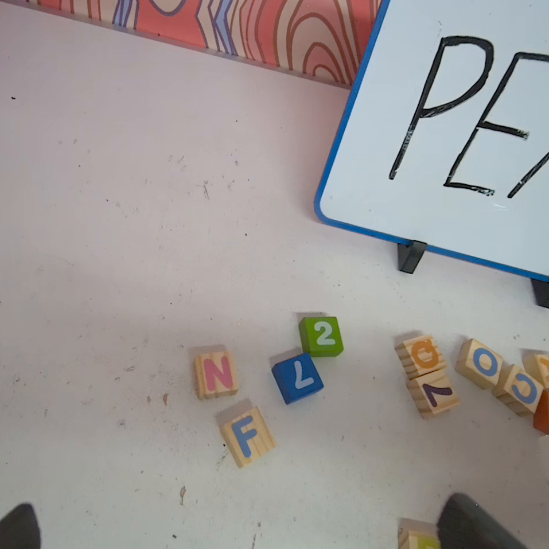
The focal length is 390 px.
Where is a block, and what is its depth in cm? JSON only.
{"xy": [246, 435], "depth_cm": 27.3}
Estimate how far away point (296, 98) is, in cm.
46.5
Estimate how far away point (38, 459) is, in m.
0.258
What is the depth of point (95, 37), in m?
0.454
